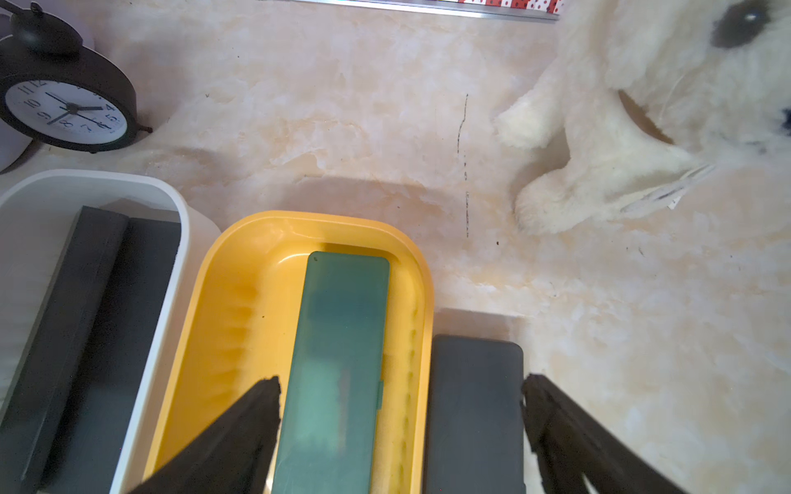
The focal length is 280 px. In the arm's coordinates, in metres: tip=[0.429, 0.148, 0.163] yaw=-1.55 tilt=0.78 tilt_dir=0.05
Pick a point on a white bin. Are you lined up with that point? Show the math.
White bin: pixel (100, 191)
Going straight down, the gripper lands at: (405, 365)
Error right in the picture ≈ -0.254 m
Error up in the picture ≈ 0.127 m
Picture right, in the arm's axes = (cos(yaw), sin(yaw)) = (cos(-1.55), sin(-1.55)) = (0.021, -1.000)
Picture up, in the arm's axes = (-sin(yaw), cos(yaw)) = (1.000, 0.021)
Move = error right × picture right + error up × picture up = -0.254 × (0.021, -1.000) + 0.127 × (1.000, 0.021) = (0.122, 0.257) m
Target = tip + move = (0.429, 0.148) + (0.122, 0.257) = (0.551, 0.405) m
Length of the move = √(0.122² + 0.257²) = 0.284 m
Lined up (within 0.02 m)? 0.284 ≥ 0.02, so no
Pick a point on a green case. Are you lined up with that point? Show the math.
Green case: pixel (333, 400)
Going straight down, the gripper lands at: (405, 365)
Error right in the picture ≈ -0.052 m
Error up in the picture ≈ -0.022 m
Picture right, in the arm's axes = (cos(yaw), sin(yaw)) = (cos(-1.55), sin(-1.55)) = (0.021, -1.000)
Picture up, in the arm's axes = (-sin(yaw), cos(yaw)) = (1.000, 0.021)
Move = error right × picture right + error up × picture up = -0.052 × (0.021, -1.000) + (-0.022) × (1.000, 0.021) = (-0.023, 0.052) m
Target = tip + move = (0.429, 0.148) + (-0.023, 0.052) = (0.406, 0.200) m
Length of the move = √((-0.023)² + 0.052²) = 0.057 m
Lined up (within 0.02 m)? 0.057 ≥ 0.02, so no
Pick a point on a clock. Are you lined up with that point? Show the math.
Clock: pixel (70, 103)
Going straight down, the gripper lands at: (405, 365)
Error right in the picture ≈ -0.302 m
Error up in the picture ≈ 0.206 m
Picture right, in the arm's axes = (cos(yaw), sin(yaw)) = (cos(-1.55), sin(-1.55)) = (0.021, -1.000)
Picture up, in the arm's axes = (-sin(yaw), cos(yaw)) = (1.000, 0.021)
Move = error right × picture right + error up × picture up = -0.302 × (0.021, -1.000) + 0.206 × (1.000, 0.021) = (0.200, 0.306) m
Target = tip + move = (0.429, 0.148) + (0.200, 0.306) = (0.629, 0.454) m
Length of the move = √(0.200² + 0.306²) = 0.366 m
Lined up (within 0.02 m)? 0.366 ≥ 0.02, so no
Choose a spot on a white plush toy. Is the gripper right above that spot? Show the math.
White plush toy: pixel (663, 86)
Going straight down, the gripper lands at: (405, 365)
Error right in the picture ≈ 0.117 m
Error up in the picture ≈ 0.119 m
Picture right, in the arm's axes = (cos(yaw), sin(yaw)) = (cos(-1.55), sin(-1.55)) = (0.021, -1.000)
Picture up, in the arm's axes = (-sin(yaw), cos(yaw)) = (1.000, 0.021)
Move = error right × picture right + error up × picture up = 0.117 × (0.021, -1.000) + 0.119 × (1.000, 0.021) = (0.121, -0.115) m
Target = tip + move = (0.429, 0.148) + (0.121, -0.115) = (0.550, 0.033) m
Length of the move = √(0.121² + (-0.115)²) = 0.167 m
Lined up (within 0.02 m)? 0.167 ≥ 0.02, so no
